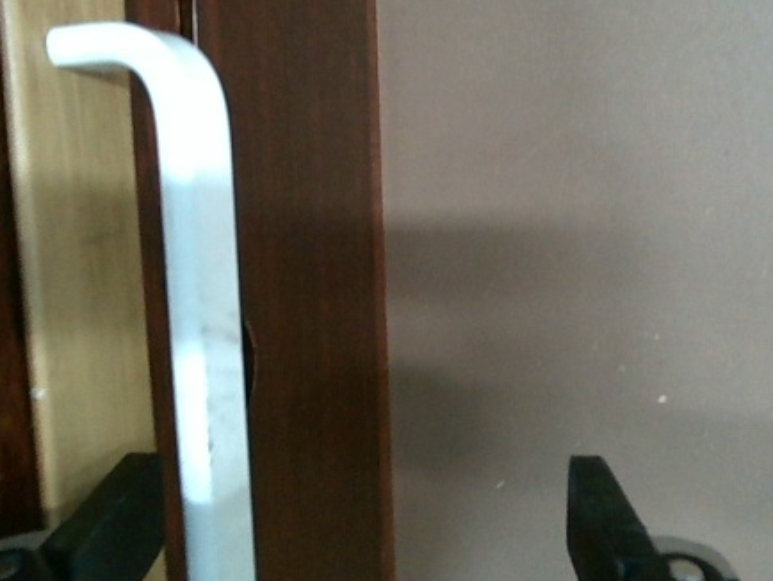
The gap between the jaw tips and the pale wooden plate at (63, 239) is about 0.088m.
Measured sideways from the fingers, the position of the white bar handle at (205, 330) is 0.026m left.
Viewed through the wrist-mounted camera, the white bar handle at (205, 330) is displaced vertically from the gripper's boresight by 0.047m up.
